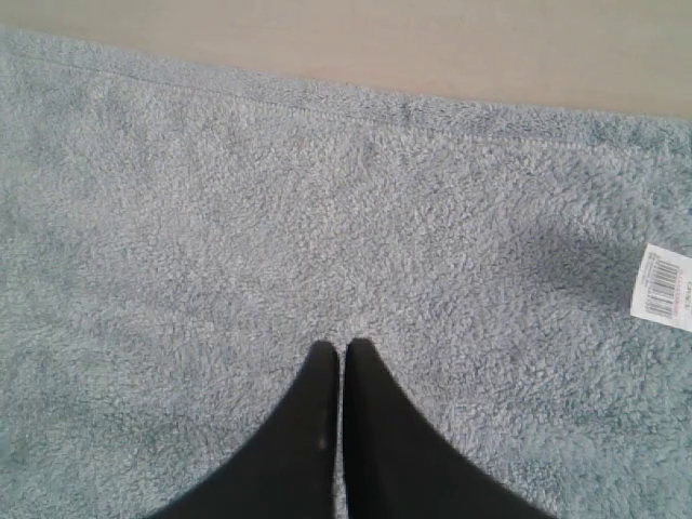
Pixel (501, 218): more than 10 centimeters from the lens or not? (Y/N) Y.
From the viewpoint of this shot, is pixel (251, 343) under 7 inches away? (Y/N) N.
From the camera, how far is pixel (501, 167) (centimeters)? Roughly 25.7 centimeters from the viewpoint.
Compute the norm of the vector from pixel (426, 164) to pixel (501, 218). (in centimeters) 4.5 centimeters or so.
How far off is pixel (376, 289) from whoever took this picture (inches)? Close to 10.2 inches.
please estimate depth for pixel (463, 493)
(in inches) It's 2.5 inches away.
